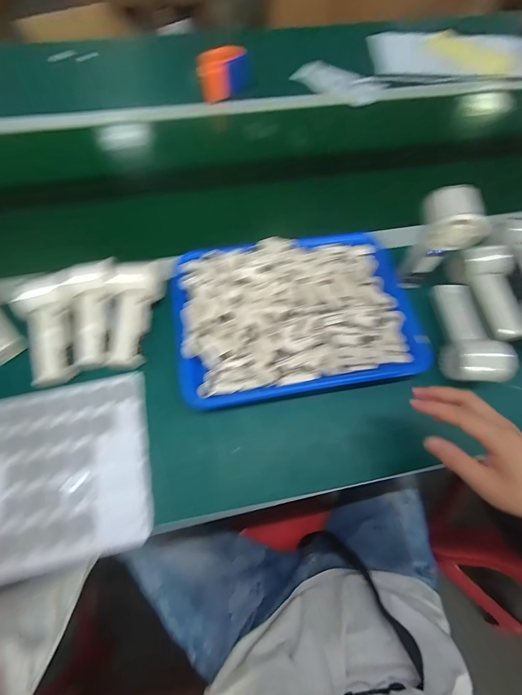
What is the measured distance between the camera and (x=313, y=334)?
0.45 m

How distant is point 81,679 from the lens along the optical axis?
731mm

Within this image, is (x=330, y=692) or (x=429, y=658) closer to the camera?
(x=330, y=692)

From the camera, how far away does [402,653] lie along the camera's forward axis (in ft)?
1.22

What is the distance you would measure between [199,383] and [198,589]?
32.0 centimetres

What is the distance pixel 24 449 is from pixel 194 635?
365 mm

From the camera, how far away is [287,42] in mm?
827

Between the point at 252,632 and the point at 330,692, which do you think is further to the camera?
the point at 252,632

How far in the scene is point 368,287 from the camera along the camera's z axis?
0.48 m

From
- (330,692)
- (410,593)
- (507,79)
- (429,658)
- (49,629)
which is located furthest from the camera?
(507,79)

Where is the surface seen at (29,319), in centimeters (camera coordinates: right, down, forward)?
(-31.4, -3.8, 42.0)

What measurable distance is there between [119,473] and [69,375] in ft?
0.47

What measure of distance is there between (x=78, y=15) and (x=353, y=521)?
2831 millimetres

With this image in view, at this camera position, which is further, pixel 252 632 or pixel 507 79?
pixel 507 79

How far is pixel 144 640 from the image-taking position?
2.695 ft

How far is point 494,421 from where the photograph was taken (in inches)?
11.80

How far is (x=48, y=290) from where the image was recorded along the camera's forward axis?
42.6 centimetres

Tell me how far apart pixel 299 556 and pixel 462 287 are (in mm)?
504

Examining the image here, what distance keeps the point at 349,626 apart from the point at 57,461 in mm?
425

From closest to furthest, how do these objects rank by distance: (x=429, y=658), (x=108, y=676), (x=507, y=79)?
(x=429, y=658), (x=108, y=676), (x=507, y=79)

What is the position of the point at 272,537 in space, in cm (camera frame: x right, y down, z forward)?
(2.5, 41.8, 67.8)

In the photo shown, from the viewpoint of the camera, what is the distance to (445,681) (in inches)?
15.48

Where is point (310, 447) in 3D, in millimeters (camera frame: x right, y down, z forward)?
(70, 141, 434)
